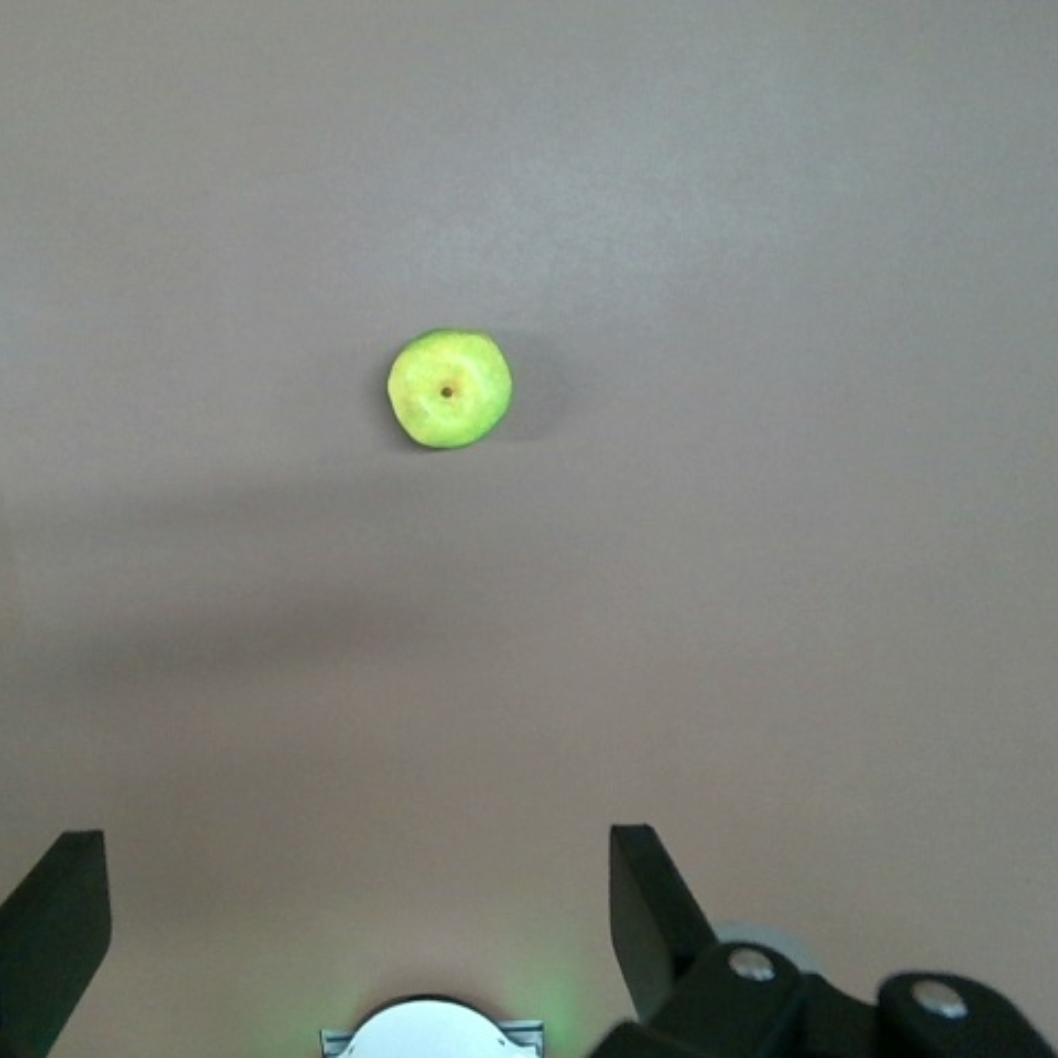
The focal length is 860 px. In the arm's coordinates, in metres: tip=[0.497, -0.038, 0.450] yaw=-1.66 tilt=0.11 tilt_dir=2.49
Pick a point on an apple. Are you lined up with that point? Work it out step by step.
Apple: pixel (450, 380)
Spot straight below the gripper: (431, 484)
Error right in the image ≈ 0.014 m
Error up in the image ≈ 0.075 m
Image right, in the arm's axes = (cos(yaw), sin(yaw)) = (cos(-1.66), sin(-1.66)) = (-0.089, -0.996)
Image up, in the arm's axes = (-sin(yaw), cos(yaw)) = (0.996, -0.089)
Move = error right * image right + error up * image up = 0.014 * (-0.089, -0.996) + 0.075 * (0.996, -0.089) = (0.073, -0.021) m
New position = tip + move = (0.497, -0.038) + (0.073, -0.021) = (0.570, -0.059) m
Distance to move = sqrt(0.073^2 + (-0.021)^2) = 0.076 m
Lined up (within 0.02 m)? 0.076 >= 0.02, so no
